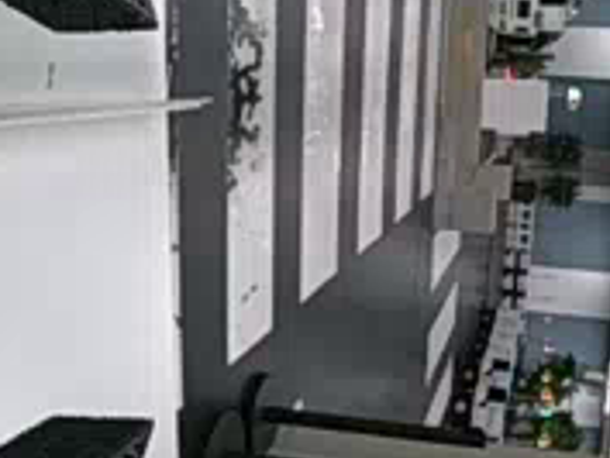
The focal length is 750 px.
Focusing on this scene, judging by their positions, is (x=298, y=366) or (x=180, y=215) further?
(x=298, y=366)

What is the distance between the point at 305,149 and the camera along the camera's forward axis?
3184 millimetres

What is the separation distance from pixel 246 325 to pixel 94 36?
230.3cm

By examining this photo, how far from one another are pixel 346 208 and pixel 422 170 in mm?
2107

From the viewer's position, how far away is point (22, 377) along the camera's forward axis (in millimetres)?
492

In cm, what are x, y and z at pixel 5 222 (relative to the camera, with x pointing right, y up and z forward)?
(-17.1, 0.4, 46.4)

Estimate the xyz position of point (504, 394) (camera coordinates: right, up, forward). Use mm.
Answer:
(2597, -2150, 9423)

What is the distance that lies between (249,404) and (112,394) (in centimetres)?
231.7

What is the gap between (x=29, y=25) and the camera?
0.468m

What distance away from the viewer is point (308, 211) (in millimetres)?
3324

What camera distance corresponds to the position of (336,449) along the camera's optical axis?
314.6 centimetres

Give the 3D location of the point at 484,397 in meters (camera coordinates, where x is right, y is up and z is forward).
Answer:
(2.275, -2.140, 9.230)

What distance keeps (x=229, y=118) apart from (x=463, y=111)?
4.900 m

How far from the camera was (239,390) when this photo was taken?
2.769 m

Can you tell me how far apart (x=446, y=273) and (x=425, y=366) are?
1184 mm

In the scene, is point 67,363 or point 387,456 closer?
point 67,363

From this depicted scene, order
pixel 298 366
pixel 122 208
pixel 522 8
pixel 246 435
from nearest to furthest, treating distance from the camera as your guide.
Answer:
pixel 122 208
pixel 246 435
pixel 298 366
pixel 522 8

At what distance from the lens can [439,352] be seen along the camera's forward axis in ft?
25.843

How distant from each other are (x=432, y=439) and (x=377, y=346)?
2160 millimetres

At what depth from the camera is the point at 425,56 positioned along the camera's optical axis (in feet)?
17.998

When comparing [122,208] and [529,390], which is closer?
[122,208]

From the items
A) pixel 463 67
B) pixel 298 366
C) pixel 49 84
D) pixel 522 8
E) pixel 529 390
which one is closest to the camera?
pixel 49 84

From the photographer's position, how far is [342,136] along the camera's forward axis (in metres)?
3.706
